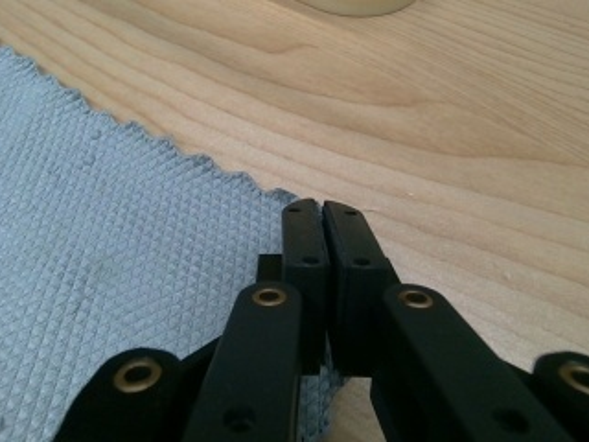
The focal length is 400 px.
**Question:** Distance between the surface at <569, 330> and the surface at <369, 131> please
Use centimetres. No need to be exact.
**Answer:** ~8 cm

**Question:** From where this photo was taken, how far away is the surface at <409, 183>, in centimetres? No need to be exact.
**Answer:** ~13 cm

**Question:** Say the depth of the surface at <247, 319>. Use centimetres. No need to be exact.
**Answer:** ~6 cm

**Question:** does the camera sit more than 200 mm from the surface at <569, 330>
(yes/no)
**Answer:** no

